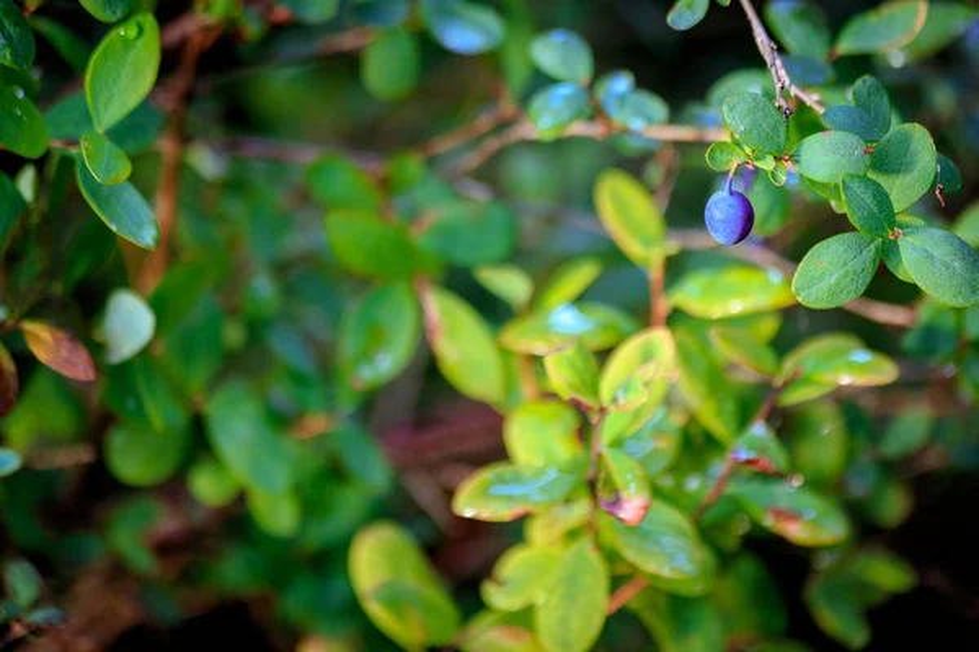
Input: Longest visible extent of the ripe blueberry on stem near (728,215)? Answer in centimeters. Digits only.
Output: 1.0
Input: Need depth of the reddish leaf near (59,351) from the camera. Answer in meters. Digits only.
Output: 0.198
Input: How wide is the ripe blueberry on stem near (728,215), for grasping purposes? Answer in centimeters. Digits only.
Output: 0.7
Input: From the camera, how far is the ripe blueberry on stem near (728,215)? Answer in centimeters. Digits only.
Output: 17.6
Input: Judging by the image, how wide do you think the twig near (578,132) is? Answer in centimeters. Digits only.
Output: 0.3
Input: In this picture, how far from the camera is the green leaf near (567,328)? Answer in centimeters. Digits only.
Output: 22.0
